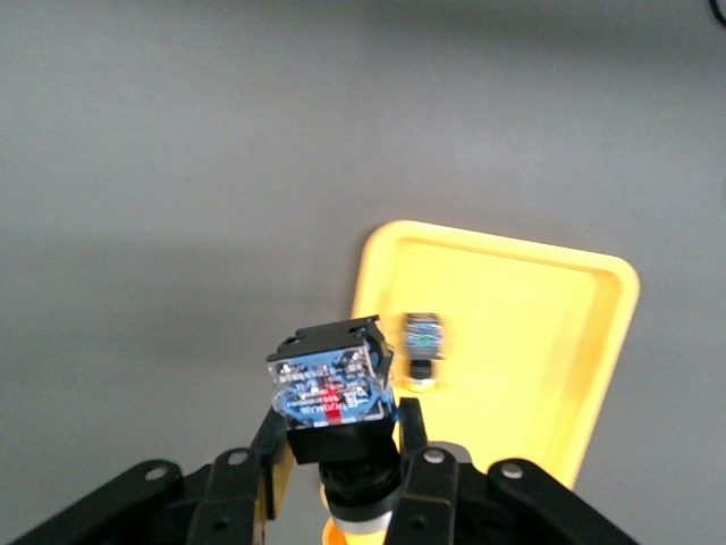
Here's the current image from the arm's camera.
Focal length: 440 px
Depth check: is the spot at <146, 501> in front of the tray at <516, 352> from the camera's point of view? True or false?
true
I'd like to know the distance between the tray at <516, 352> and the spot at <596, 232>. A rough figure will do.
~15 cm
In this picture, how far from the camera is the spot at <596, 232>? A rough figure will do.
I'd estimate 43 cm.
the depth at the spot at <313, 279>? A rough figure will do.
The spot at <313, 279> sits about 44 cm away.
Between the spot at <365, 53> and the spot at <313, 279>, what's the distance? A rough figure will do.
That's roughly 21 cm.
